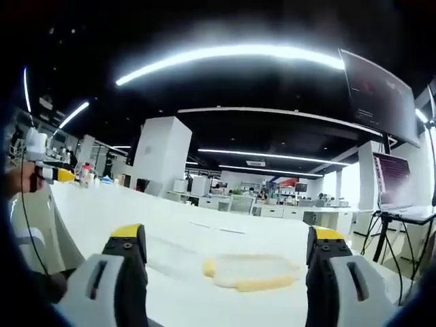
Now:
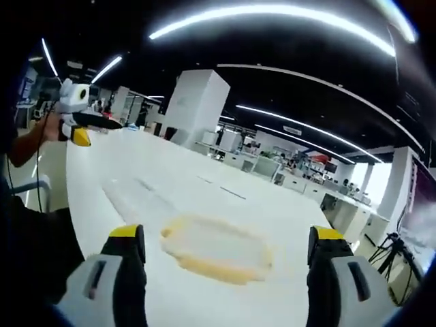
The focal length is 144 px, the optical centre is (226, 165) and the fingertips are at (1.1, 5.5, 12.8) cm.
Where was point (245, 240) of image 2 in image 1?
[270, 261]
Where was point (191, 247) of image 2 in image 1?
[236, 277]
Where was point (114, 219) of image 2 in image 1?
[153, 276]
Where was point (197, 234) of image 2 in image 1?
[232, 267]
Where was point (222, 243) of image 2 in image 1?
[255, 267]
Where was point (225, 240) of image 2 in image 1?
[256, 265]
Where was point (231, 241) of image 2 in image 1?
[261, 264]
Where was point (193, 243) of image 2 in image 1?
[235, 274]
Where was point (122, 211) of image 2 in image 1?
[158, 268]
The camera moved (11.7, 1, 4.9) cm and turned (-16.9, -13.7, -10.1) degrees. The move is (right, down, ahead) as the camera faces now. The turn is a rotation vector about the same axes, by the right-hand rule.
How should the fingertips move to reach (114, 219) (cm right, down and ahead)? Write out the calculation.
Same point in image 1: (153, 276)
Lens distortion: too large to triangulate
Depth by eye ≈ 20.8 cm
Right of the camera ≈ -22.4 cm
Down from the camera ≈ 10.6 cm
Offset = (right, down, depth) − fingertips = (-22.4, 10.6, 20.8) − (1.1, 5.5, 12.8) = (-23.5, 5.1, 8.0) cm
Is that point where the fingertips would close? no
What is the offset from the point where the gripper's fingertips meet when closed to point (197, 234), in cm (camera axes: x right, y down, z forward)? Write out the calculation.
Same point in image 1: (232, 267)
Lens distortion: significant, but it mostly cancels in the depth
With the camera's turn undone = (232, 267) rotated by (16.9, 13.7, 10.1) degrees = (251, 217)
Parallax in x = 251 − 197 = 54 px
Pixels from centre = 251 − 226 = 25 px
Depth = (focal length × move right − pixels from centre × move ahead) ÷ parallax = (144 × 11.7 − 25 × 4.9) ÷ 54 = (1684.8 − 122.5) ÷ 54 = 1562.3 ÷ 54 = 28.9 cm
Right of the camera ≈ -6.4 cm
Down from the camera ≈ 15.2 cm
Offset = (right, down, depth) − fingertips = (-6.4, 15.2, 28.9) − (1.1, 5.5, 12.8) = (-7.5, 9.7, 16.1) cm
Is that point where the fingertips would close? no
